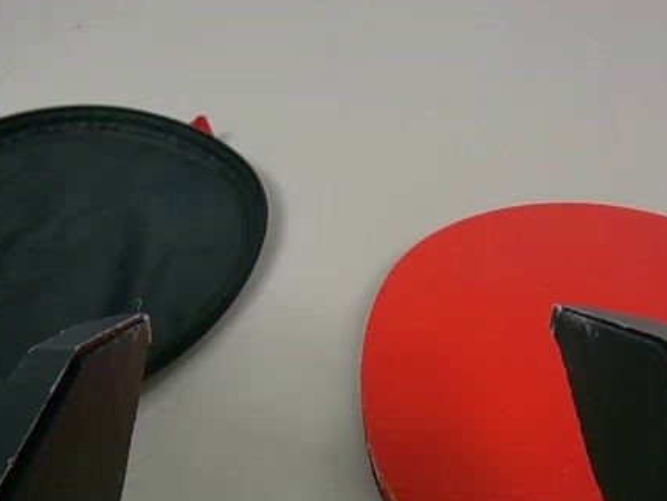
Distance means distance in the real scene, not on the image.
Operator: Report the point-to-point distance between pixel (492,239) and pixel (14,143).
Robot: 23.9 centimeters
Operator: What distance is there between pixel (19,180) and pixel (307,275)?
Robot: 15.2 centimeters
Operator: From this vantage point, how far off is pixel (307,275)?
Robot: 24.9 centimeters
